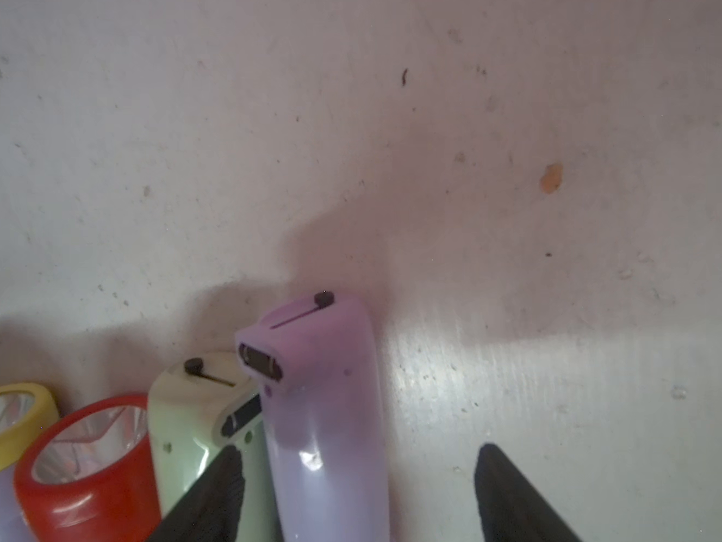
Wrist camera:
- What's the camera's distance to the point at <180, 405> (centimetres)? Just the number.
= 11.0
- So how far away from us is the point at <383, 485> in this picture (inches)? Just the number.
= 4.6
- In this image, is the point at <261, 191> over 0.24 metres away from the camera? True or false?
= False
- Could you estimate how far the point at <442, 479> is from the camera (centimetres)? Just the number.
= 13.9
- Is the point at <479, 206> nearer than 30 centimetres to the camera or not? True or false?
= True
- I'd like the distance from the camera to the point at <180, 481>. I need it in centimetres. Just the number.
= 11.1
